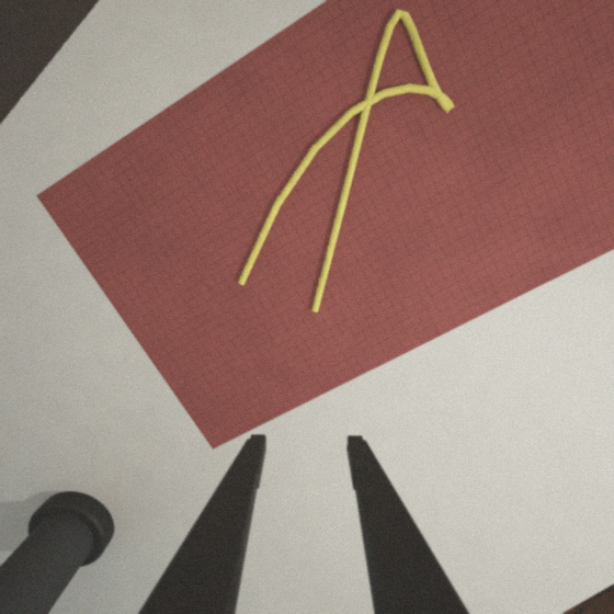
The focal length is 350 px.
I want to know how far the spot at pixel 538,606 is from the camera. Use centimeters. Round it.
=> About 43 cm from the camera.
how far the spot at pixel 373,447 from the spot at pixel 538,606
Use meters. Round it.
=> Best guess: 0.30 m.
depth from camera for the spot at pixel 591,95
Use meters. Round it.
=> 0.30 m from the camera.
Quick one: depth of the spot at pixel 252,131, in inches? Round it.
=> It's about 12 in away.
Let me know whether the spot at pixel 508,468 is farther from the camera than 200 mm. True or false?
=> true
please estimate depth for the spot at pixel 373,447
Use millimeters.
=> The spot at pixel 373,447 sits about 386 mm away.
